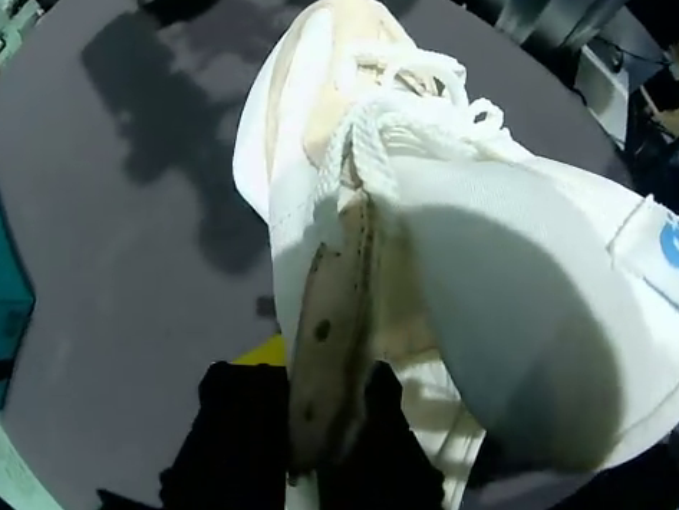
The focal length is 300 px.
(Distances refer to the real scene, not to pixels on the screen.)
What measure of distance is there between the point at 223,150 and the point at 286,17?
171mm

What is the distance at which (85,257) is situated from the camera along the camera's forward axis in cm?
23.2

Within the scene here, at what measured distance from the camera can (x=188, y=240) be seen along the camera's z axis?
235mm

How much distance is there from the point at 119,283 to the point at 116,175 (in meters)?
0.11

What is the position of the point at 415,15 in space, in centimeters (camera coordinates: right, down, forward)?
(9.3, -26.2, 25.3)

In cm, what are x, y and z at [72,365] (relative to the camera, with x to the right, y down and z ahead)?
(-28.9, 13.5, 22.2)

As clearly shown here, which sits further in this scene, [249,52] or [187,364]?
[249,52]

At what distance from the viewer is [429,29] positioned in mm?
252

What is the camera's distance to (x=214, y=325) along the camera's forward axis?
0.23 m

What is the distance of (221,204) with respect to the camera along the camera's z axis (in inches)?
9.35

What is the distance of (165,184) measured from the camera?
0.782 feet

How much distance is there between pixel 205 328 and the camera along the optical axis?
0.756ft

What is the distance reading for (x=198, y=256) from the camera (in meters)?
0.23

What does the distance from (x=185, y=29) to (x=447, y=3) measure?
12.60 inches

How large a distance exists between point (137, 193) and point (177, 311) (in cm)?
11.9
